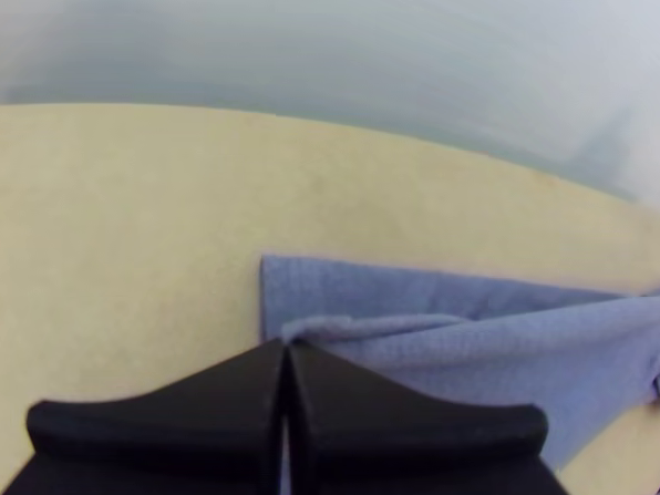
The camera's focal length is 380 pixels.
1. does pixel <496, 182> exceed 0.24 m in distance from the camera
Yes.
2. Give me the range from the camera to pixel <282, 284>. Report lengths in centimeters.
Depth: 22.4 cm.
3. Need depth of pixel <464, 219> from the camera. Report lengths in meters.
Looks like 0.312 m.
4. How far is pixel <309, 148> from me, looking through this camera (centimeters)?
The camera is 29.1 cm from pixel <309, 148>.
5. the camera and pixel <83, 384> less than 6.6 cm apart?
No.
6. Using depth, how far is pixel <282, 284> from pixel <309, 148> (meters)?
0.119 m
